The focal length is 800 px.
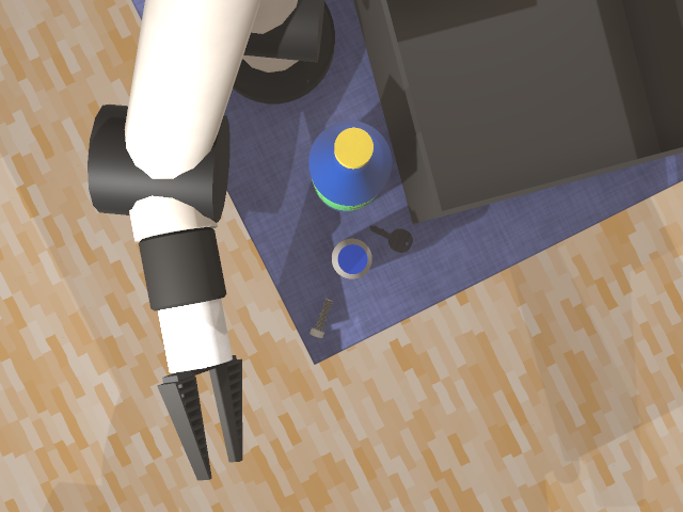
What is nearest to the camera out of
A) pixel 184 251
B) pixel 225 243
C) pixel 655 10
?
pixel 184 251

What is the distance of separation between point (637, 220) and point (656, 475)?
53.9cm

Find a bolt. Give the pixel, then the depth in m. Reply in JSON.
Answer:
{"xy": [321, 320], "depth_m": 0.905}

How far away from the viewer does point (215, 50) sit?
592 mm

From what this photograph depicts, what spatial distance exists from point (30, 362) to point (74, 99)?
553mm

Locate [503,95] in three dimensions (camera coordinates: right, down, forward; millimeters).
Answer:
(184, -183, 912)

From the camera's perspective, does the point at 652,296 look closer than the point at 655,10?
No

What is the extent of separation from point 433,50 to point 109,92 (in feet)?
3.142

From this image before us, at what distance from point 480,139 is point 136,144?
0.397 m

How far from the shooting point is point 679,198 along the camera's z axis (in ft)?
5.504

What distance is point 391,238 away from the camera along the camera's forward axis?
2.994 ft

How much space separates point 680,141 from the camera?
2.825 feet

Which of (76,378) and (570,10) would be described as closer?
(570,10)

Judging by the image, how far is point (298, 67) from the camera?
877mm

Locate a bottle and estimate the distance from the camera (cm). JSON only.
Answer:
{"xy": [351, 258], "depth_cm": 80.3}

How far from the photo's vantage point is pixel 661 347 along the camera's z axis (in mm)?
1682

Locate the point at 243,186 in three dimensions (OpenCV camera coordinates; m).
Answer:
(-0.111, -0.080, 0.913)

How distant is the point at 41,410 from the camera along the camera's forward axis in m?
1.668

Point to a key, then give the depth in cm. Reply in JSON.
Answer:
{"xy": [396, 238], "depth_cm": 91.3}

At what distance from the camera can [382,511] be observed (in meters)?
1.680
